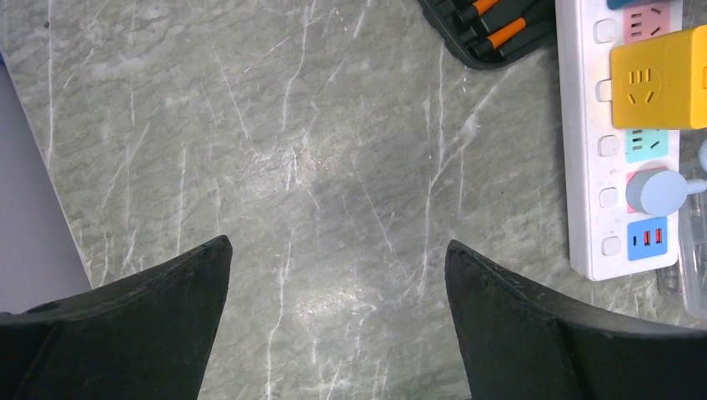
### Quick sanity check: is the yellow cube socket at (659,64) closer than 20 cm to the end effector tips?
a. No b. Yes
a

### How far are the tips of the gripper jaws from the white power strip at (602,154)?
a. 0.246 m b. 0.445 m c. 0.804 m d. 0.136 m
a

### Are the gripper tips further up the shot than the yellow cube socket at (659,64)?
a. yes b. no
b

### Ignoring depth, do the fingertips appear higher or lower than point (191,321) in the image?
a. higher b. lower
a

